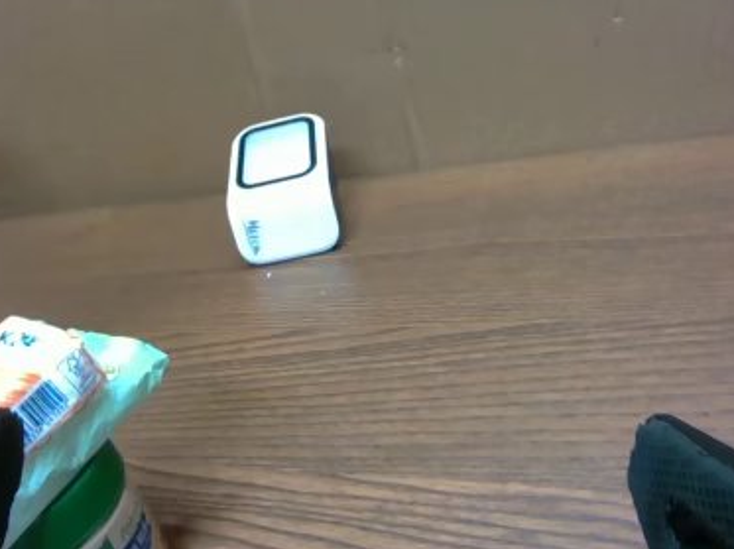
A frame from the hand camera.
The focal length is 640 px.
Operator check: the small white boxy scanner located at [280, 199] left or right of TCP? left
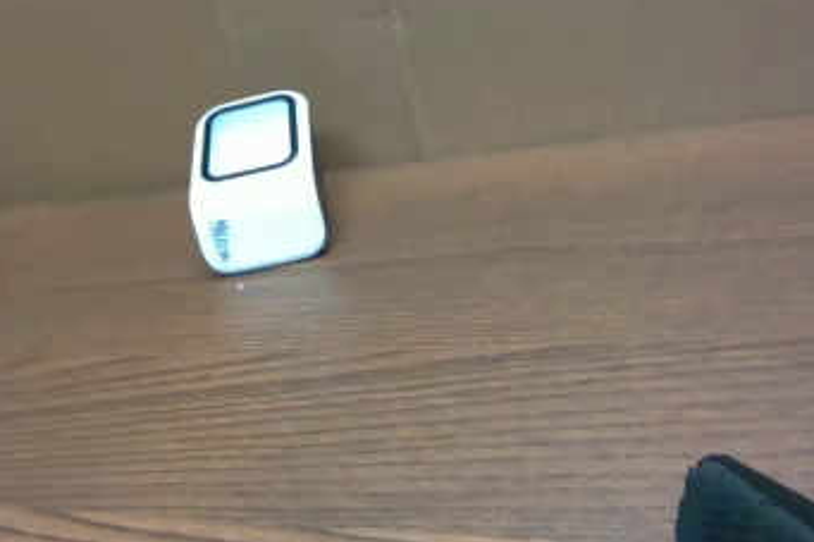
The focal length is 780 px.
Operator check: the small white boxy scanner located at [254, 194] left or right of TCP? left
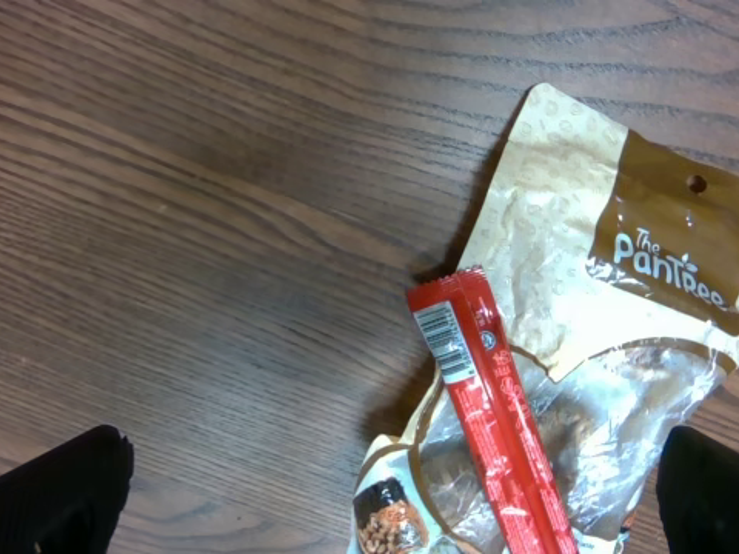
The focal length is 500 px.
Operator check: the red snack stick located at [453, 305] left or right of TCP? right
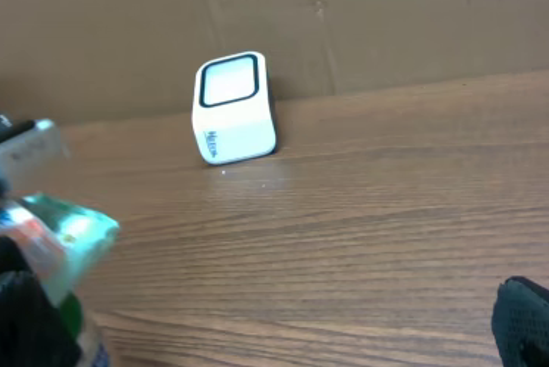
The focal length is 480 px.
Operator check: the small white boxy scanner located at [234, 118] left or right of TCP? left
